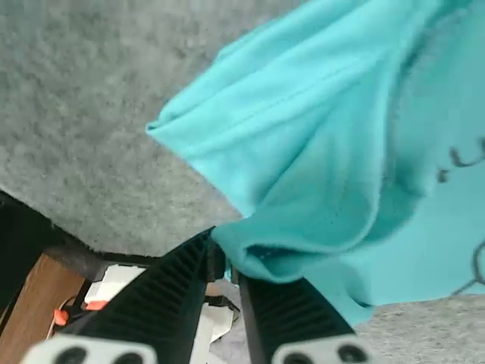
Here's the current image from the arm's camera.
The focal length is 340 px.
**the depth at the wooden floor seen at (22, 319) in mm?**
232

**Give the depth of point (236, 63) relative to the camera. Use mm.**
116

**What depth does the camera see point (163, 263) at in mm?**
107

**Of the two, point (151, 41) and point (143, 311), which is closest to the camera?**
point (143, 311)

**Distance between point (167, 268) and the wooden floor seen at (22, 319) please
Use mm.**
194

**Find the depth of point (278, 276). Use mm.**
104

